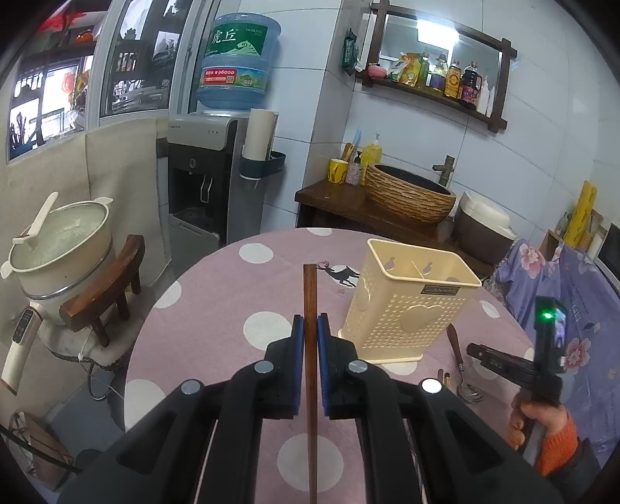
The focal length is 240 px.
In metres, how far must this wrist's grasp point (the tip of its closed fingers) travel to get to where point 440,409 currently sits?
0.089

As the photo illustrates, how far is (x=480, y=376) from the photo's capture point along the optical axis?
0.288 metres

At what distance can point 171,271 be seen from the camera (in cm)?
101.8

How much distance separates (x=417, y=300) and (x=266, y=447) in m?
0.221

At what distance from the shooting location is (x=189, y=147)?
66.9 cm

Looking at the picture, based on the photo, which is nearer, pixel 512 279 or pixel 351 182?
pixel 512 279

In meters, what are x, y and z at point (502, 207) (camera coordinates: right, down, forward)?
(0.997, -0.277, 0.912)

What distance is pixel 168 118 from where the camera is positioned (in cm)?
66.2

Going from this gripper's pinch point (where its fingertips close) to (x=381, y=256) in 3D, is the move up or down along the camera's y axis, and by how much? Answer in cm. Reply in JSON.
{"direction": "up", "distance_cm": 4.0}

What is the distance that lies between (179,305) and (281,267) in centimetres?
20.1

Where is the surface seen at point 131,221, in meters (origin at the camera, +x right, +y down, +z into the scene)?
(-0.685, -0.147, 0.707)

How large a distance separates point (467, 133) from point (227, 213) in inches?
44.92

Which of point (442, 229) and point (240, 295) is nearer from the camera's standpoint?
point (240, 295)

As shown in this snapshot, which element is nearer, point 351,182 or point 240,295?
point 240,295

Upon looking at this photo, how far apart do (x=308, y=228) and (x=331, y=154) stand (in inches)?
24.68

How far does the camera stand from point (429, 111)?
0.869m

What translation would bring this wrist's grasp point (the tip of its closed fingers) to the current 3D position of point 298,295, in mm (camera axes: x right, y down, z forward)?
(-21, 23, 262)

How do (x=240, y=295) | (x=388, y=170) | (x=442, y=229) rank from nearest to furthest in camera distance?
1. (x=240, y=295)
2. (x=442, y=229)
3. (x=388, y=170)

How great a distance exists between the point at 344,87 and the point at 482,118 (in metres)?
0.657

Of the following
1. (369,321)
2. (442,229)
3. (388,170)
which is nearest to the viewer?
(369,321)

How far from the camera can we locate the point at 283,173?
0.906m

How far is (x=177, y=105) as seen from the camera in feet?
2.269

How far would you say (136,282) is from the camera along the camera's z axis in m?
0.420

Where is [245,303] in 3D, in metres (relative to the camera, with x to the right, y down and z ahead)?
(-0.100, 0.066, 0.352)

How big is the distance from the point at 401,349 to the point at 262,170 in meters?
0.659

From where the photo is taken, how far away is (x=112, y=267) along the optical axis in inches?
12.41

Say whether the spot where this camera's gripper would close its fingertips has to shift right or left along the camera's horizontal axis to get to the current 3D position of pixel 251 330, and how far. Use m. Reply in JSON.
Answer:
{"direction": "left", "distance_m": 0.082}
